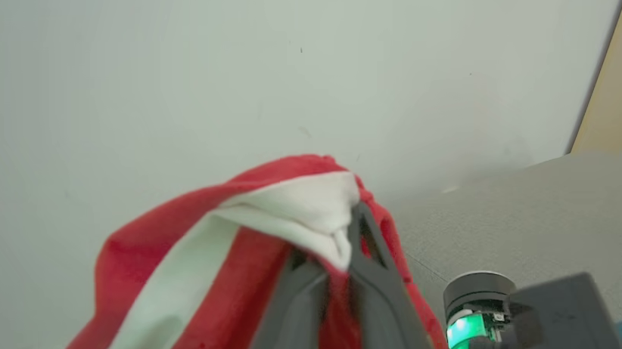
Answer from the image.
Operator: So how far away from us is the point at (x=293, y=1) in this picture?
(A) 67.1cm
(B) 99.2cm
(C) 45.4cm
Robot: A
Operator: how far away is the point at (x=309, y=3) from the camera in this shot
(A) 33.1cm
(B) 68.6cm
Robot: B
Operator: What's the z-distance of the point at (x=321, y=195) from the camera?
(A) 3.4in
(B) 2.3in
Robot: A
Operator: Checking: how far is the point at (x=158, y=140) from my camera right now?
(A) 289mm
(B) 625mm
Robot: B
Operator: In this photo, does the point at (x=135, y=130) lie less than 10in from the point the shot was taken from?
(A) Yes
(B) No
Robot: B
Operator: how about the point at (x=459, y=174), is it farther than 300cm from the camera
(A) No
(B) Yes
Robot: A
